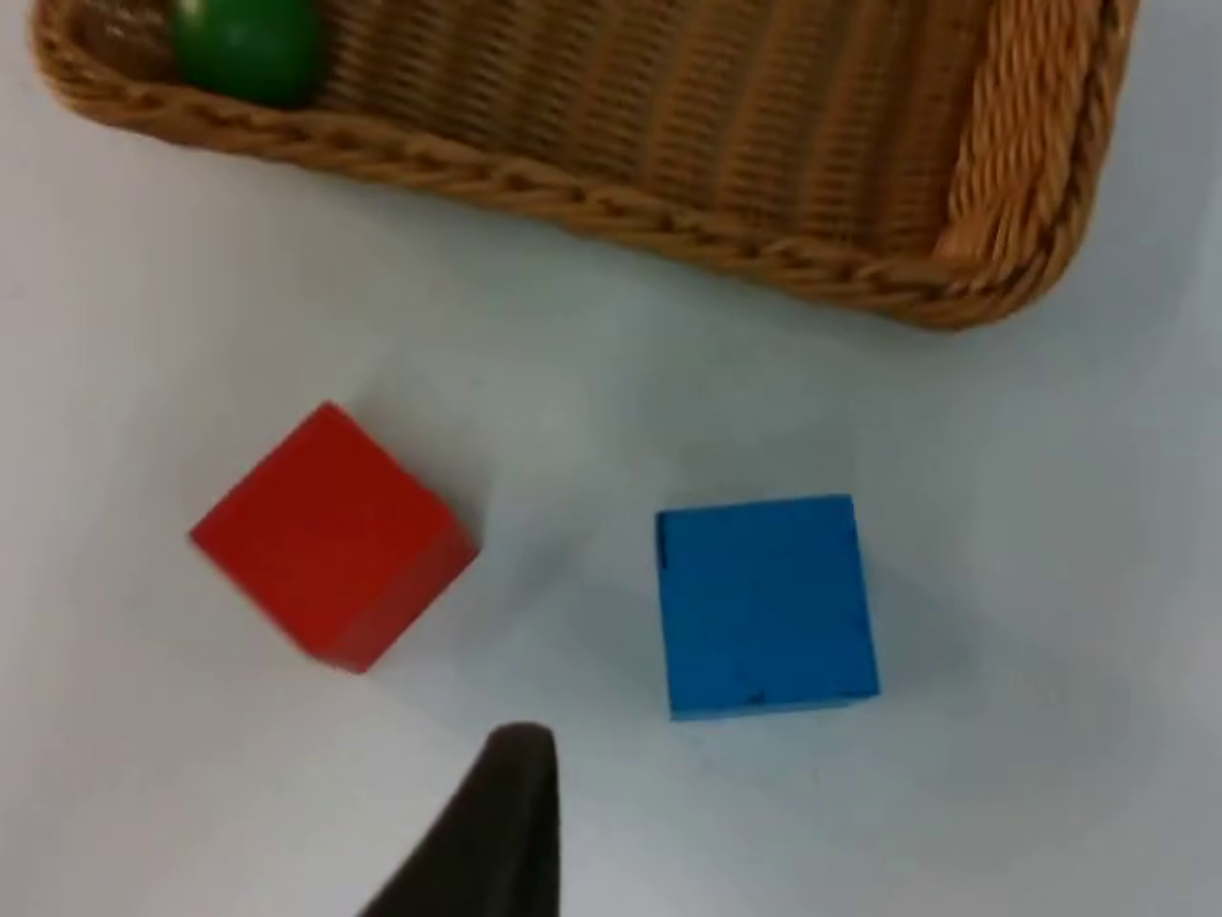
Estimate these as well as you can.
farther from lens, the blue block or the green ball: green ball
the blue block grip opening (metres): 0.048
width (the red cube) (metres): 0.060
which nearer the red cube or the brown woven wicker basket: red cube
